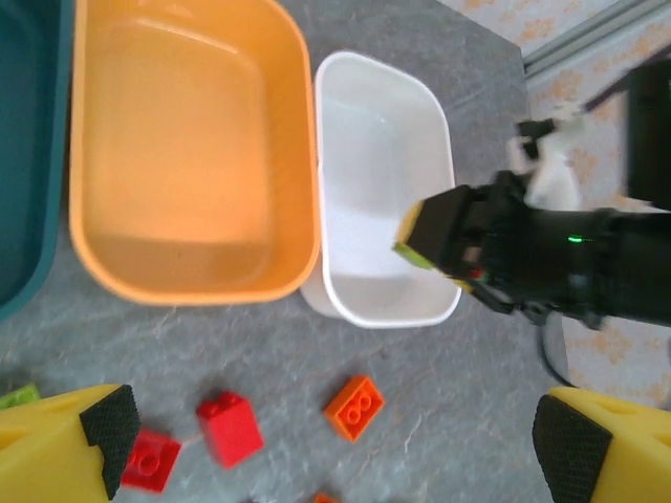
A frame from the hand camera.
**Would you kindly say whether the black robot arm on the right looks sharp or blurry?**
It looks blurry.

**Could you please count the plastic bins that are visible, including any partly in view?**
Three bins

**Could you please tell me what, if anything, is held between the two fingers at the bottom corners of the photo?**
Nothing is held between those two fingers.

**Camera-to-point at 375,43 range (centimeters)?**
About 48.8 cm.

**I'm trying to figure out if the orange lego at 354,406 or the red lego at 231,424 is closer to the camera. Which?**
The red lego.

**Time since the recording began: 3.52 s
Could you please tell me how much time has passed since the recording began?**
3.52 s

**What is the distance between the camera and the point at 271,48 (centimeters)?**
About 35.7 cm.

